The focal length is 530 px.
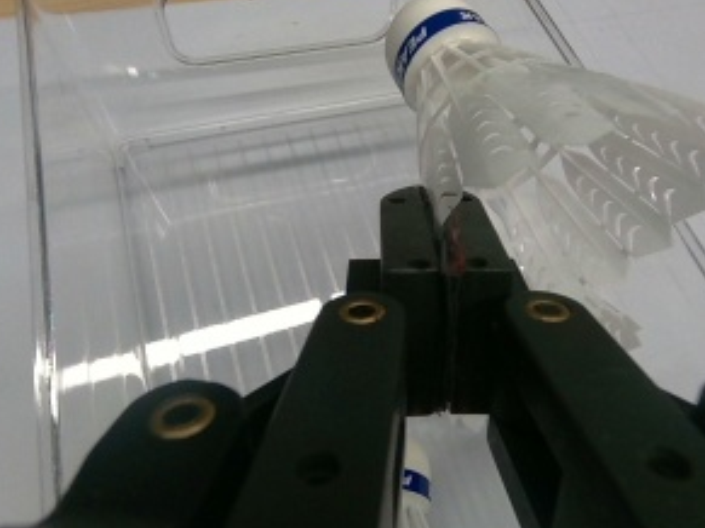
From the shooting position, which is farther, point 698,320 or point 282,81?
point 282,81

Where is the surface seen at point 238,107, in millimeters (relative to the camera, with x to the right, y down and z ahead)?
(-51, -71, 243)

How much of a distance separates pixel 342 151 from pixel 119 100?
10.0 cm

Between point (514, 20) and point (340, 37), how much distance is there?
0.099 meters

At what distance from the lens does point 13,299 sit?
0.196 m

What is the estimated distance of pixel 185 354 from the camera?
0.623 ft

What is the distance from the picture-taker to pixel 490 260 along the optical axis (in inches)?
3.45

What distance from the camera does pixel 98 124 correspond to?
0.233m

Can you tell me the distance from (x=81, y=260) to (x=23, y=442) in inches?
2.55

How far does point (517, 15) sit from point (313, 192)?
16.6 cm

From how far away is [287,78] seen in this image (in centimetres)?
25.3

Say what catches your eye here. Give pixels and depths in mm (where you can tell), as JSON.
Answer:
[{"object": "shuttlecock", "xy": [539, 119]}, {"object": "tray", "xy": [76, 265], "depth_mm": 203}]

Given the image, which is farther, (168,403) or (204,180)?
(204,180)

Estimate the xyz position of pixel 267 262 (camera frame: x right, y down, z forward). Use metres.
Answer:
(-0.032, 0.000, 0.208)

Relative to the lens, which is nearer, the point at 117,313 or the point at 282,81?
the point at 117,313

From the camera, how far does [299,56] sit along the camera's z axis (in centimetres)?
26.0

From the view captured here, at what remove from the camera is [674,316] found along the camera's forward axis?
0.682 ft

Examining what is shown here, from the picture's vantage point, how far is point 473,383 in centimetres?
8.8
